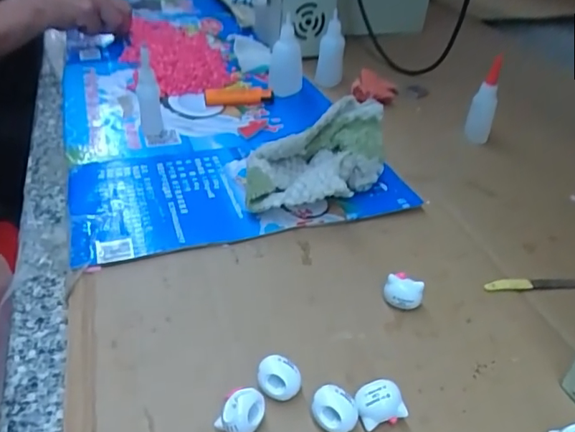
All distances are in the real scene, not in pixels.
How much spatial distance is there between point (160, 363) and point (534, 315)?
0.844 feet

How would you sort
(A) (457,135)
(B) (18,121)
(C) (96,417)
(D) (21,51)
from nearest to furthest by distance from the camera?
(C) (96,417) → (A) (457,135) → (D) (21,51) → (B) (18,121)

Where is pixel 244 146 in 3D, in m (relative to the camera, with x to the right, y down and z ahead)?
(-0.044, -0.070, 0.516)

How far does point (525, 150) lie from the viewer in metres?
0.565

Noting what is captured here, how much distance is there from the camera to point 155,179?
46.2 cm

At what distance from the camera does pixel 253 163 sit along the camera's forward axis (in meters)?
0.444

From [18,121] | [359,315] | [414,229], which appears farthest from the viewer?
[18,121]

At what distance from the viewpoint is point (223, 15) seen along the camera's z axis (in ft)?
2.911

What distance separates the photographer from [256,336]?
1.082 feet

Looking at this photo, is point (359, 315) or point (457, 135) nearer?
point (359, 315)

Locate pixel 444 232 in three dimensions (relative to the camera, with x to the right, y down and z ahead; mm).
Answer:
(131, 13, 428)

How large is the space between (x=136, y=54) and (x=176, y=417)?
0.535 metres

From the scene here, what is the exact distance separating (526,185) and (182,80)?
395mm

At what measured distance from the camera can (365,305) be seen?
1.169 ft

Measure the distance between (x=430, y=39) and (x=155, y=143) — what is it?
1.665 feet

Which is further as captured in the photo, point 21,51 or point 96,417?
point 21,51

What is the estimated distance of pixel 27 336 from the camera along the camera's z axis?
0.331m

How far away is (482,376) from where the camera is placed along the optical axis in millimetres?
318

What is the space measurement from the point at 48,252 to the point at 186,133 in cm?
20.2

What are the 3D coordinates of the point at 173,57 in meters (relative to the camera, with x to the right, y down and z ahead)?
(-0.147, -0.204, 0.660)

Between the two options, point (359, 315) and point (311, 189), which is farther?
point (311, 189)

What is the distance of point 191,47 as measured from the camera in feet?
2.310

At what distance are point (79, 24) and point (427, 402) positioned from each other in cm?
64.6
